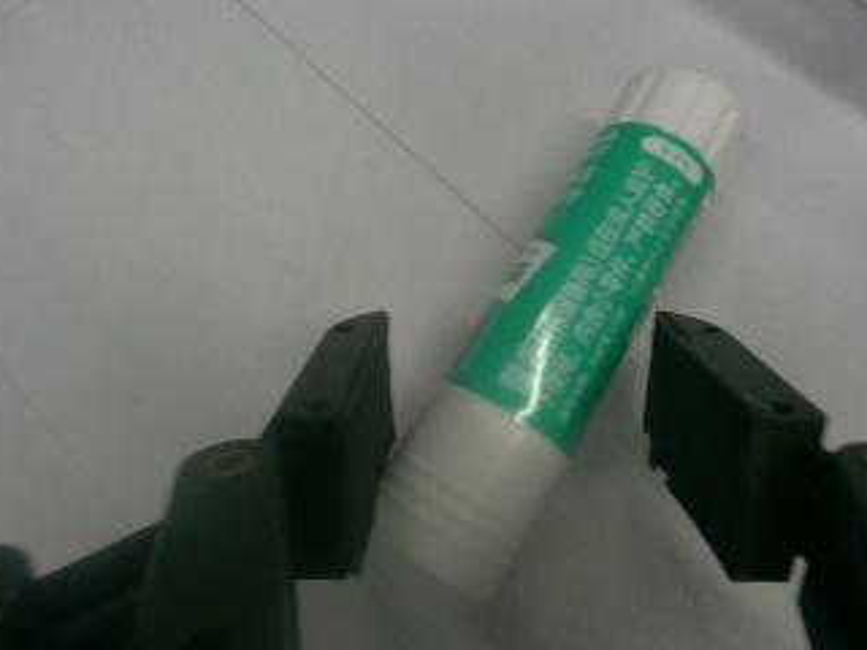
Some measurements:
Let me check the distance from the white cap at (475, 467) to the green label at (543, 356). 0.8 inches
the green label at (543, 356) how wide 0.8 inches
